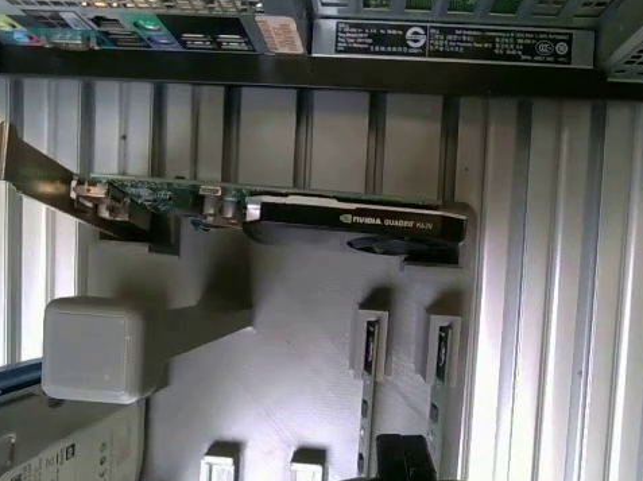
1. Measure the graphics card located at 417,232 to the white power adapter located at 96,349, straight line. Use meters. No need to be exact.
0.12
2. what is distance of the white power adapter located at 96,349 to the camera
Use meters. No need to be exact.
0.15
